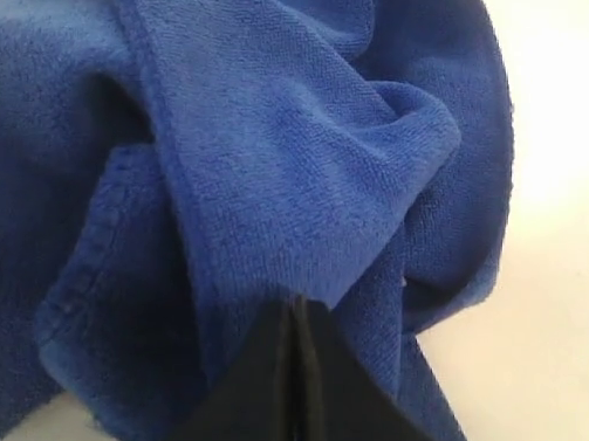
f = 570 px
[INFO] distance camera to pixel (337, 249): 12.9 cm
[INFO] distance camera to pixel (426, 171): 15.6 cm
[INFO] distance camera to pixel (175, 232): 12.4 cm
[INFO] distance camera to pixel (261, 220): 12.1 cm
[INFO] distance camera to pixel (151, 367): 12.9 cm
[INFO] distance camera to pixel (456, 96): 20.3 cm
